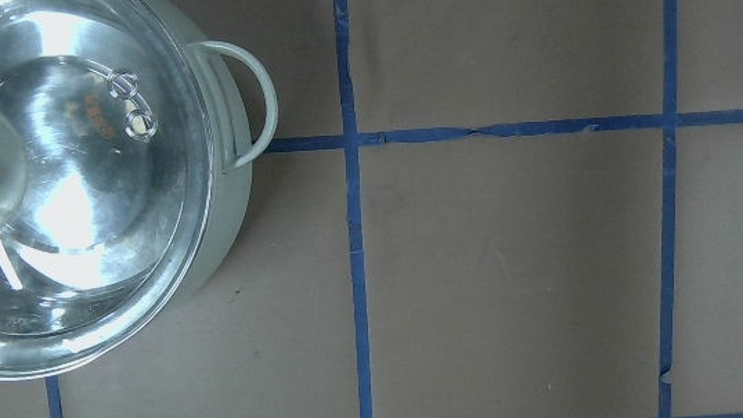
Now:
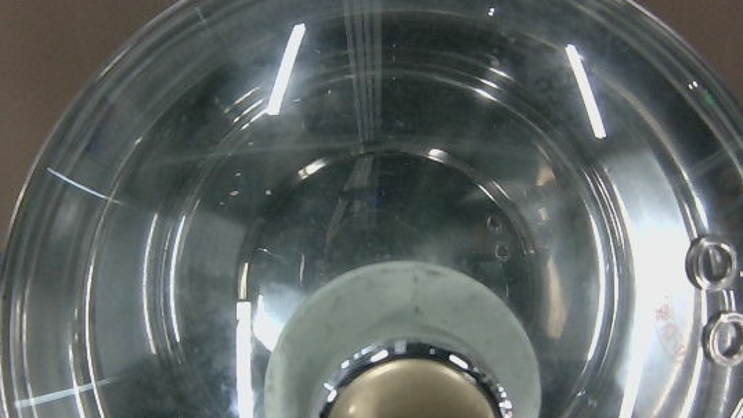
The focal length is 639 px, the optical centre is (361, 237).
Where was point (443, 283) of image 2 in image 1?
out of view
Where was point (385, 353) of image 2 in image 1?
out of view
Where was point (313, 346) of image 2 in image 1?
out of view
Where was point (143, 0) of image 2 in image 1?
out of view
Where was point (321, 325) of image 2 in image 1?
out of view
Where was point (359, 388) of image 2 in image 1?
out of view
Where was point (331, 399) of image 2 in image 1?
out of view
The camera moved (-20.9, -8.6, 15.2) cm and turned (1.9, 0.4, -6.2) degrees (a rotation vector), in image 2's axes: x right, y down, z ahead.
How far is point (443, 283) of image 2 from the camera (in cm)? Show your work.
In image 1: out of view, so can't triangulate
Depth ~ 15.7 cm
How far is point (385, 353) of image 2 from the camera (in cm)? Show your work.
In image 1: out of view, so can't triangulate
Depth ~ 13.5 cm
